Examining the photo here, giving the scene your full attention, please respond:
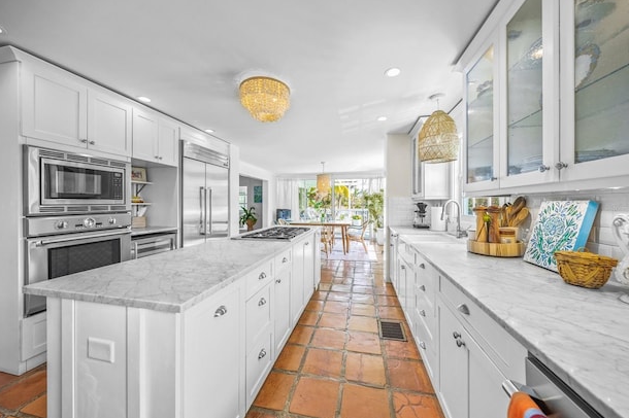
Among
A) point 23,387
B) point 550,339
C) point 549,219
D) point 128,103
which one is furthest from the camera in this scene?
point 128,103

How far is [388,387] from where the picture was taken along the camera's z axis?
1691 mm

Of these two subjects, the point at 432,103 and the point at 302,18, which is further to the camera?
the point at 432,103

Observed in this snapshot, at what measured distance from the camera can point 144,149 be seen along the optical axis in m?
2.86

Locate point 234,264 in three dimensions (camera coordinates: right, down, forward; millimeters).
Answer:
(-452, 311, 1435)

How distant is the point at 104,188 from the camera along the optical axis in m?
2.43

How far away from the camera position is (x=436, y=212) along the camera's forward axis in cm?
321

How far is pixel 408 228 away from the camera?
374cm

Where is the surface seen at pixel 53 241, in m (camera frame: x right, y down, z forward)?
(-2.03, 0.25, 1.97)

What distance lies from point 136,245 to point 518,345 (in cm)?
322

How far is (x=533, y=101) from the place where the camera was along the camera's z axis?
3.93ft

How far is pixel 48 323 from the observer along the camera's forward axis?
1.03 meters

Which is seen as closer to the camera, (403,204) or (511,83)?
(511,83)

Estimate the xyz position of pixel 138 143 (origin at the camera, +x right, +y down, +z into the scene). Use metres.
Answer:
(-1.93, -0.72, 2.79)

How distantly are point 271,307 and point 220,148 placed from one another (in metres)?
3.23

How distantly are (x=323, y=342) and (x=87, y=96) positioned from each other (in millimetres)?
3033

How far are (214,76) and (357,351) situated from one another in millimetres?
2670

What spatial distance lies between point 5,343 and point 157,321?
2.00 metres

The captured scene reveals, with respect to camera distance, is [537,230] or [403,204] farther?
[403,204]

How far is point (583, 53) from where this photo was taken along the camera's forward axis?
937mm

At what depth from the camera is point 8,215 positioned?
183 cm

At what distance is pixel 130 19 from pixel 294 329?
268 cm

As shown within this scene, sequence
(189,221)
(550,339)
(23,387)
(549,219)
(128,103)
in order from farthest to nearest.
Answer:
(189,221), (128,103), (23,387), (549,219), (550,339)
